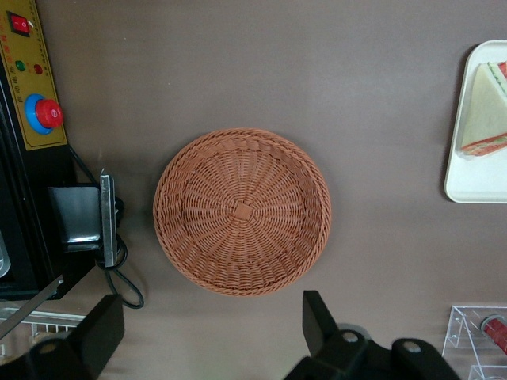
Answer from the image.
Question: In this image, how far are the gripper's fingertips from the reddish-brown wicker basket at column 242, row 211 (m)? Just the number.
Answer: 0.381

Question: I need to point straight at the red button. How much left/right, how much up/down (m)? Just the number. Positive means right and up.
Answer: [-0.287, +0.120]

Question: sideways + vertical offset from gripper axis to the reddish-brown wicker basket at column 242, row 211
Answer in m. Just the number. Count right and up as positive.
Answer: [-0.010, -0.042]

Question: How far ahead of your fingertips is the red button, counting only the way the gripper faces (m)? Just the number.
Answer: 0.309

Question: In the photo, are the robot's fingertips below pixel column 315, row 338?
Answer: no

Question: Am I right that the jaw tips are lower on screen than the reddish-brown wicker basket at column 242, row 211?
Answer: yes

